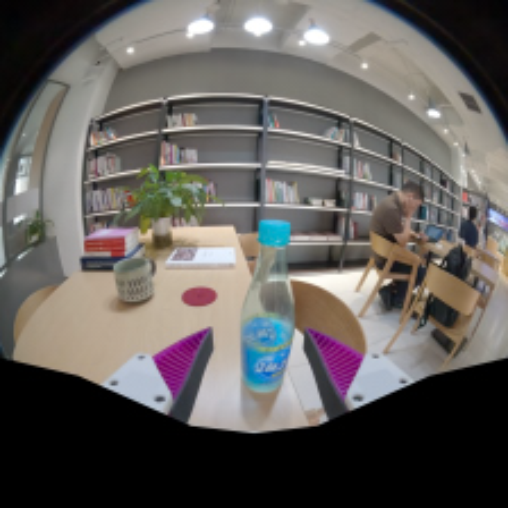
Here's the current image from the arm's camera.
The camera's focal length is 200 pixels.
### Which half of the picture (right or left) would you mask so that the cup stays visible?
right

### To pass between the cup and the blue bottle seen at (268, 305) without going around either, which side of the cup should the fingers skim past, right or left?
right

### If the camera fired its flash, would the cup catch more of that light than the blue bottle seen at (268, 305)?
no

